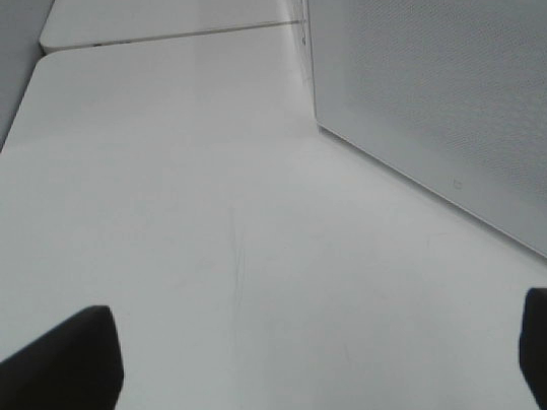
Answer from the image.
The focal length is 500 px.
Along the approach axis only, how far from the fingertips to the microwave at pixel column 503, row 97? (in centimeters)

approximately 23.9 cm

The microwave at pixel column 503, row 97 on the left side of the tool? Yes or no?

no

